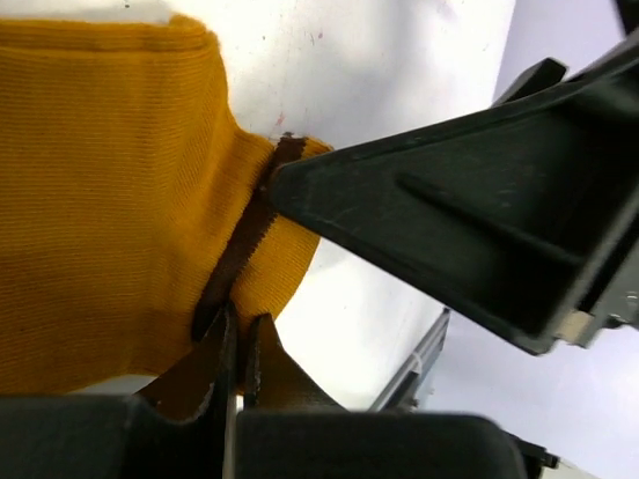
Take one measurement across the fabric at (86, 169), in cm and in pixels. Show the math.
True size ≈ 8.7 cm
Edges: (86, 23), (86, 384)
Size in the image = 384 − 23 = 361 px
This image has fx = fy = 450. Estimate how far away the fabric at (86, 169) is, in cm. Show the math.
Distance = focal length × true size / size in the image = 450 × 8.7 / 361 = 10.8 cm
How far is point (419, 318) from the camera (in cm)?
51.8
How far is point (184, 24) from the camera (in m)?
0.117
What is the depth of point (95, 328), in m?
0.116
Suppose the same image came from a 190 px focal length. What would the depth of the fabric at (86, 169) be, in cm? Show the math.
Distance = focal length × true size / size in the image = 190 × 8.7 / 361 = 4.6 cm
